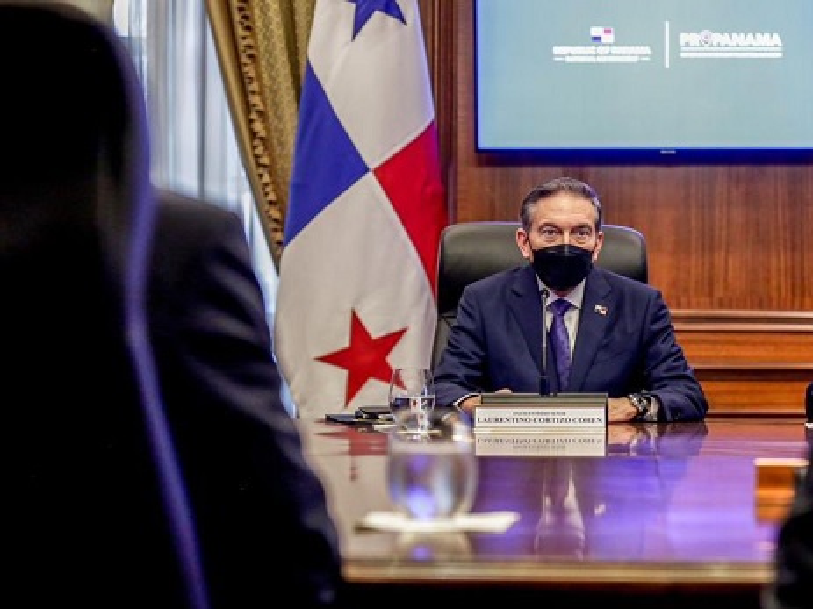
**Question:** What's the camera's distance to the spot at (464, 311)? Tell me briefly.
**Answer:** The camera is 5.32 m from the spot at (464, 311).

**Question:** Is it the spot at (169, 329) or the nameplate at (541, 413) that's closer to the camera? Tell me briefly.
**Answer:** The spot at (169, 329) is nearer the lens.

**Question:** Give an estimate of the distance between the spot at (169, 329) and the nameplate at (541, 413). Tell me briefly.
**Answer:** About 1.87 m.

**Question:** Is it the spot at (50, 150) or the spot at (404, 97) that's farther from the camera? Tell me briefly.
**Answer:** The spot at (404, 97) is more distant.

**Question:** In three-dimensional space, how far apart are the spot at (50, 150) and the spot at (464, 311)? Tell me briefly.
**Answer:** approx 3.21 m

